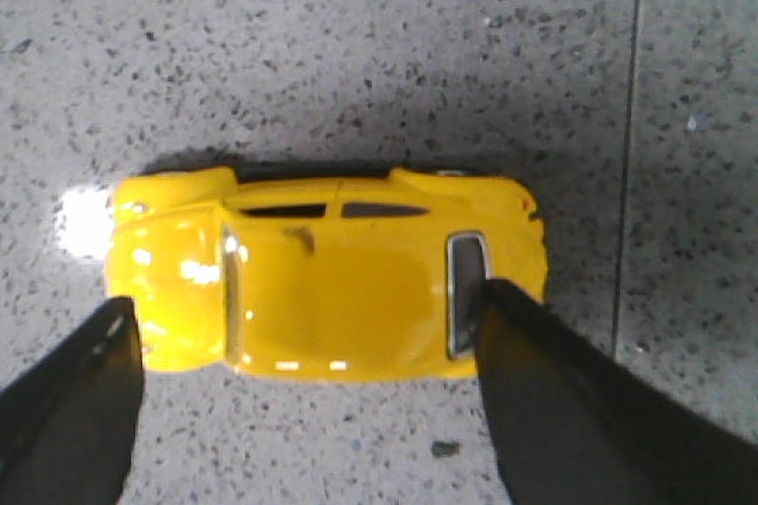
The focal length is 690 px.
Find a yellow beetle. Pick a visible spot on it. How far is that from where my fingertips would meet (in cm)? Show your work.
Where the fingertips would meet: pixel (320, 341), depth: about 11.7 cm
Yellow beetle: pixel (330, 279), depth: about 14.3 cm
Ahead = object depth - fingertip depth = 14.3 - 11.7 = 2.6 cm
Right of the fingertips: about 0.3 cm
Down from the fingertips: about -0.6 cm
Total distance = sqrt(ahead^2 + right^2 + down^2) = sqrt(2.6^2 + 0.3^2 + (-0.6)^2) = 2.7 cm
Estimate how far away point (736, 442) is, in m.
0.068
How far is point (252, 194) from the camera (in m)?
0.156
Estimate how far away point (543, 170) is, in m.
0.171
